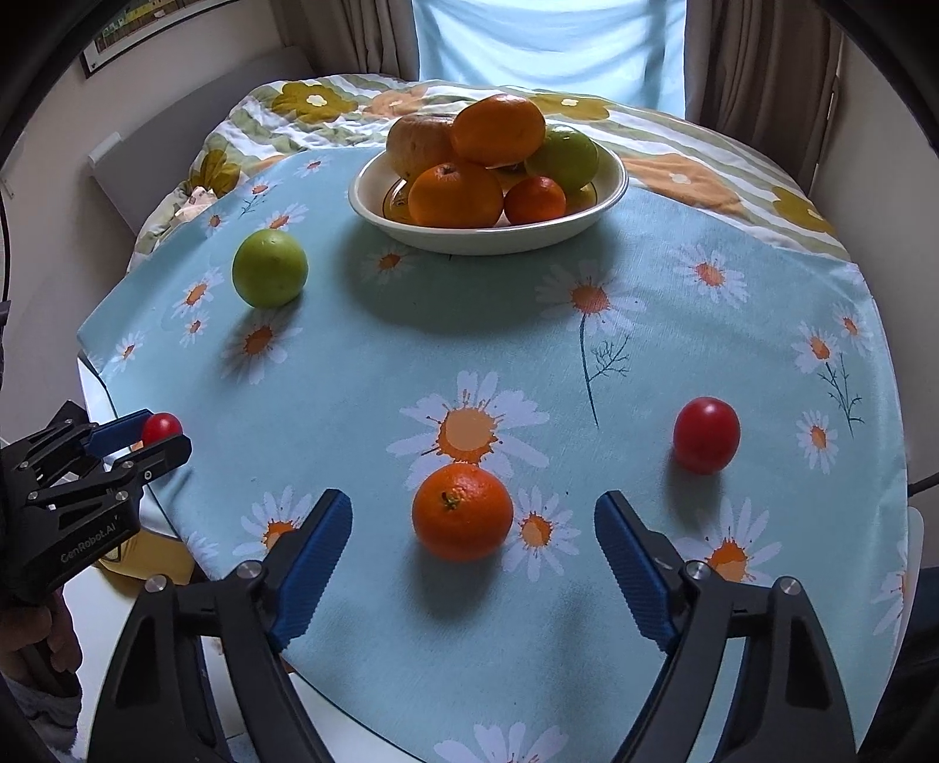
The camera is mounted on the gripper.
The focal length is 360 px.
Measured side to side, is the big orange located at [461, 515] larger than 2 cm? Yes.
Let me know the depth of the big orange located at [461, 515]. 11.3 cm.
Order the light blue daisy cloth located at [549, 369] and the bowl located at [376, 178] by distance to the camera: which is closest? The light blue daisy cloth.
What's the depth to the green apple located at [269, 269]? 18.1 cm.
